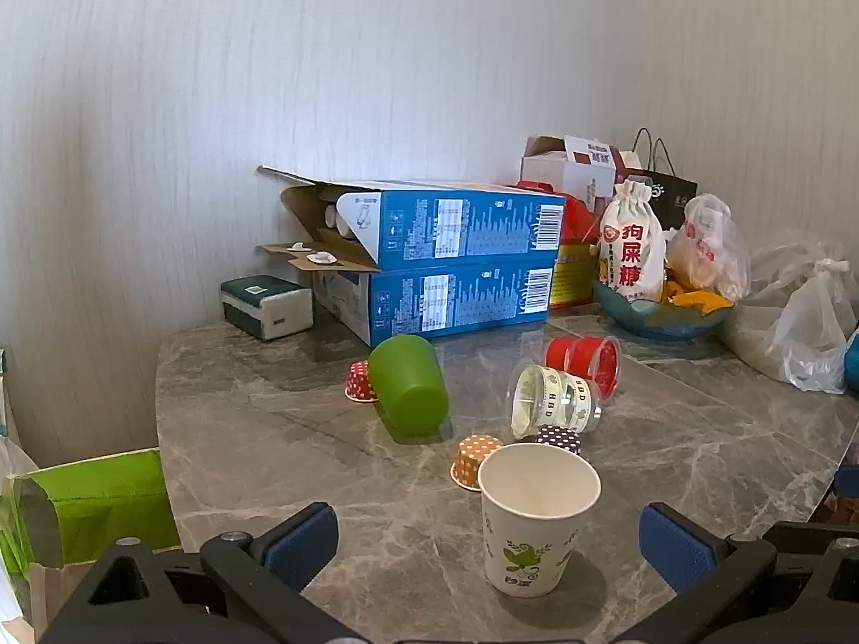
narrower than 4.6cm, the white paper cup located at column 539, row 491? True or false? False.
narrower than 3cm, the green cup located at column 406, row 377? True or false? False.
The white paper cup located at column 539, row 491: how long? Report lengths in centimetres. It measures roughly 9.5cm.
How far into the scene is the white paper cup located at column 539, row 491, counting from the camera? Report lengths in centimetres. Its depth is about 30.2cm.
